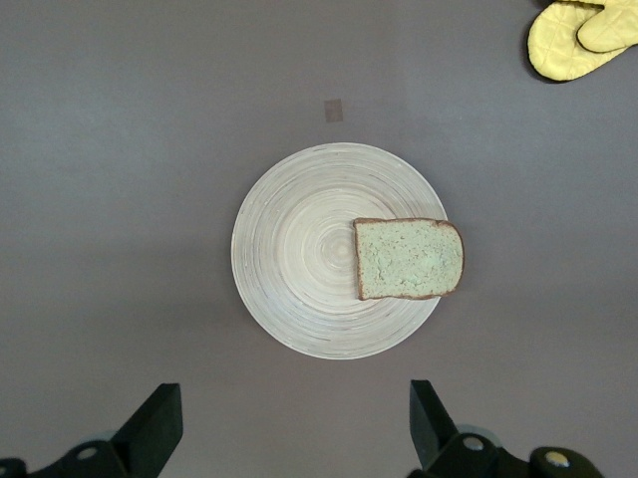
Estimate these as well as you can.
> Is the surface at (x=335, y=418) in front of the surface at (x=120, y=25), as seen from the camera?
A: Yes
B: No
B: No
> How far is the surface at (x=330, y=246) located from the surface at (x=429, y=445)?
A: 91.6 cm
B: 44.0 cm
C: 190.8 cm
B: 44.0 cm
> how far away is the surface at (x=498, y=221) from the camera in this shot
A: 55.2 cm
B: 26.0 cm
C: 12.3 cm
A: 55.2 cm
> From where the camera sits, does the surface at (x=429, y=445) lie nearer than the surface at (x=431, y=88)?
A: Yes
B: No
A: Yes
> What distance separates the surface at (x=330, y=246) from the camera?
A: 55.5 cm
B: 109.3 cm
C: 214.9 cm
A: 55.5 cm
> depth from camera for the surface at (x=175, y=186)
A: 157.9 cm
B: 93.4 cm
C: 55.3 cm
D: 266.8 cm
C: 55.3 cm
